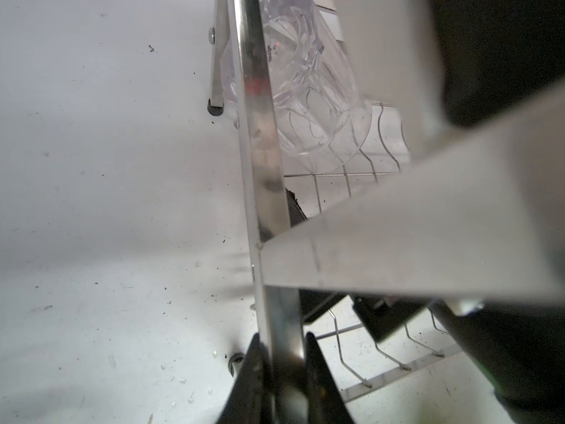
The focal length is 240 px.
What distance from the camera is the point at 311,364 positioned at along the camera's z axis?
2.93 inches

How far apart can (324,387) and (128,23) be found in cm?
32.7

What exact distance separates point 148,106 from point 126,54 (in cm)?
5.6

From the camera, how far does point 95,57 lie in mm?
219

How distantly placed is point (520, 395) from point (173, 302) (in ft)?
0.672

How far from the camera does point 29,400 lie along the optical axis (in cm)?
15.8

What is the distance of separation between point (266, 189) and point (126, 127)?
201 mm

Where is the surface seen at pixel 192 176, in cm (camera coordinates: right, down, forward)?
(-8.5, -3.2, 22.5)

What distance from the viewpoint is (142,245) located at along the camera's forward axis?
19.8 cm

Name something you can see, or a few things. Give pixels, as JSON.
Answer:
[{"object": "rack", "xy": [260, 146]}]

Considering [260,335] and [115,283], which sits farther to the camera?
[115,283]

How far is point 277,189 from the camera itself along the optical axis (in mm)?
82

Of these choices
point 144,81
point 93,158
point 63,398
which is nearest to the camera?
point 63,398

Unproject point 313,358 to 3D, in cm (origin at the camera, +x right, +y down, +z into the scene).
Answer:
(1.0, 4.4, 7.7)

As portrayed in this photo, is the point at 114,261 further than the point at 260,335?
Yes

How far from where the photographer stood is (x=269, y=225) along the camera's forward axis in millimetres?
79

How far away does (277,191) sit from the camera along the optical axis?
0.082 meters

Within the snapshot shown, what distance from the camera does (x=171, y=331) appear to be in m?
0.193
